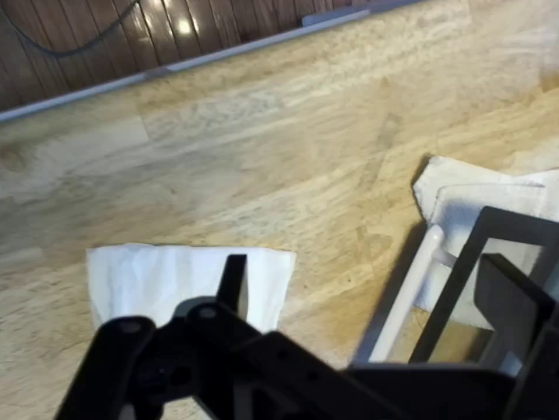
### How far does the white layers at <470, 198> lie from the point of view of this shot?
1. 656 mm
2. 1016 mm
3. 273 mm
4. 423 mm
4

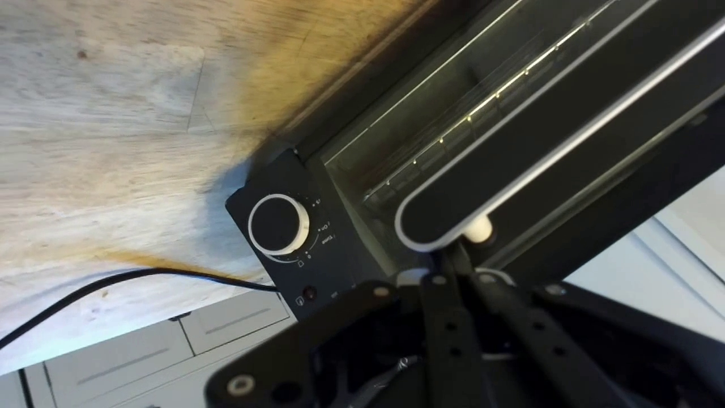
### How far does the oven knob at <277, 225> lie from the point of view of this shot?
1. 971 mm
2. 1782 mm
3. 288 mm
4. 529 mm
3

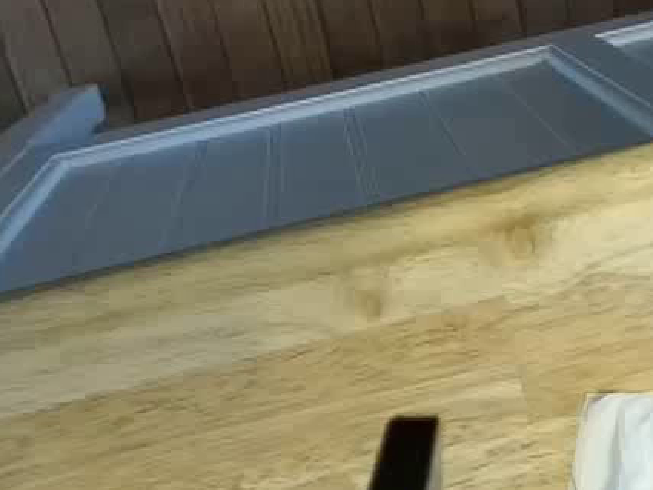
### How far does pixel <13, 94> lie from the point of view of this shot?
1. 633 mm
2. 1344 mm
2

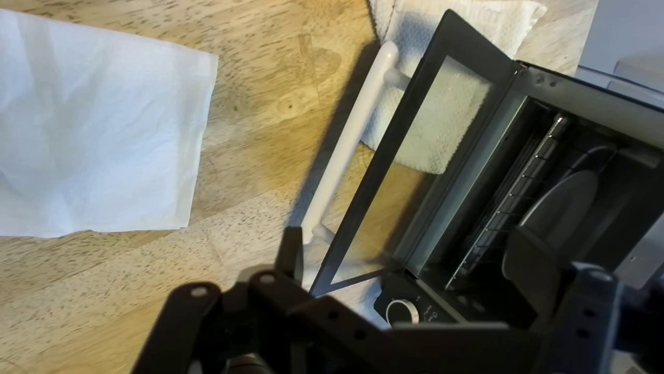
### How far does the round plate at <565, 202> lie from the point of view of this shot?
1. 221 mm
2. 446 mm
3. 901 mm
2

